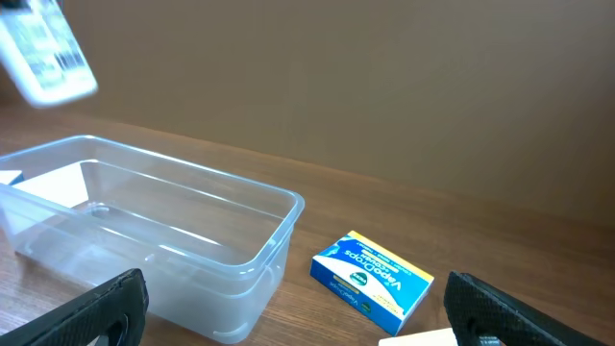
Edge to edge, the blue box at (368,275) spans 110 mm.
